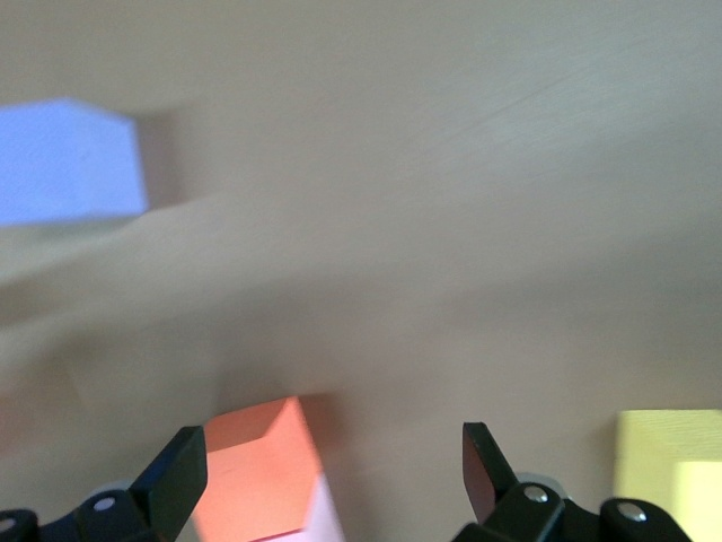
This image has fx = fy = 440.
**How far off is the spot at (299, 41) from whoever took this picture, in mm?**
The camera is 270 millimetres from the spot at (299, 41).

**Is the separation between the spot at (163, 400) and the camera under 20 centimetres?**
no

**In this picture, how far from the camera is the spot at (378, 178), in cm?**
Looks like 27.8 centimetres.

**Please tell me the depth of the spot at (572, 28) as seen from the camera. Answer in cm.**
Approximately 25.8 centimetres.

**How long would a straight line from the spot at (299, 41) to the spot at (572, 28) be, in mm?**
About 165 millimetres.

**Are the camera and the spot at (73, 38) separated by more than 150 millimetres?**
yes

